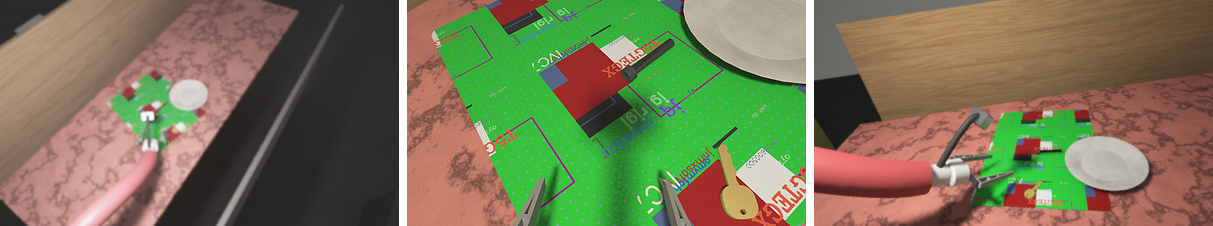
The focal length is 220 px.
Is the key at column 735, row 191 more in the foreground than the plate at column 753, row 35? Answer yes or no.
Yes.
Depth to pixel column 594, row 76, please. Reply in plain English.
Estimated at 237 mm.
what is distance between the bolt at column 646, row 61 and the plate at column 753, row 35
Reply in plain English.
125 mm or so.
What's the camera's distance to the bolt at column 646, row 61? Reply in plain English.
227 mm, roughly.
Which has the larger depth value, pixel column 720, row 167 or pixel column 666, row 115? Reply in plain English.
I'd go with pixel column 666, row 115.
